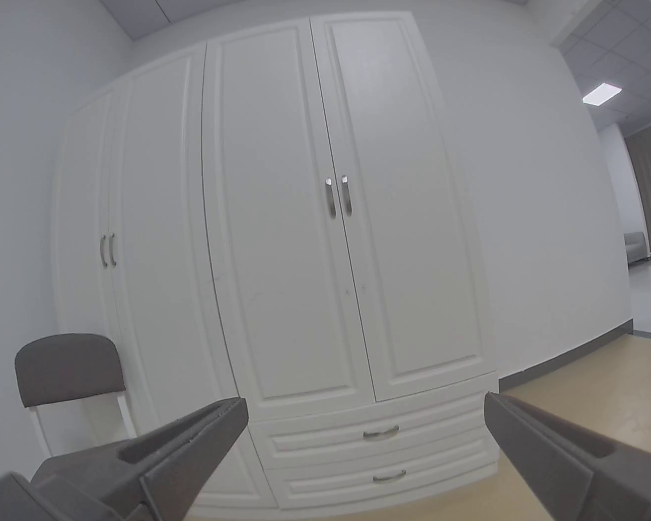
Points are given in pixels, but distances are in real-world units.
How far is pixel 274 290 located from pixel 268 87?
0.640 m

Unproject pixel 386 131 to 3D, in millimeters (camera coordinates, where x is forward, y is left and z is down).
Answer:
(711, -174, -386)

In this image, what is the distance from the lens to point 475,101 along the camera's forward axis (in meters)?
1.234

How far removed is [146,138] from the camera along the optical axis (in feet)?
2.520

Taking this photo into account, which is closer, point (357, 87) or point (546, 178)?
point (357, 87)

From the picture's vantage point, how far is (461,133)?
1.222 metres

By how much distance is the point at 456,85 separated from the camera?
1.247m

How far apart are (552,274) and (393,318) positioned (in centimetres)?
124.0

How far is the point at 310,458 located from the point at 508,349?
1187 millimetres

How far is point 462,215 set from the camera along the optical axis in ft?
2.245

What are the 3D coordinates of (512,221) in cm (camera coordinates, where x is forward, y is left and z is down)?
(119.4, -102.3, -22.7)

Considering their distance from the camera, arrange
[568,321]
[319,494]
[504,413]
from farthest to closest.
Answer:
[568,321]
[319,494]
[504,413]

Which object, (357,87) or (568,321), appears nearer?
(357,87)

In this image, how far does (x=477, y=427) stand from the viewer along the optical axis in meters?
0.642

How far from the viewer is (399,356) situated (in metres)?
0.680

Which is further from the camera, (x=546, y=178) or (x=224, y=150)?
(x=546, y=178)

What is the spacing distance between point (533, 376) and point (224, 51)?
7.151 ft

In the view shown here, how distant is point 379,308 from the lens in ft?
2.268

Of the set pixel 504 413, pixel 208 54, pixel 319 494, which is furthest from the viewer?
pixel 208 54

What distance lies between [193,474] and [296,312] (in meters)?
0.659

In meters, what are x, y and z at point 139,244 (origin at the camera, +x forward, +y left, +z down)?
(0.750, 0.606, -0.056)

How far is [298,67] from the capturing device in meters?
0.741

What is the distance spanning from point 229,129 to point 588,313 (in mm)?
2162
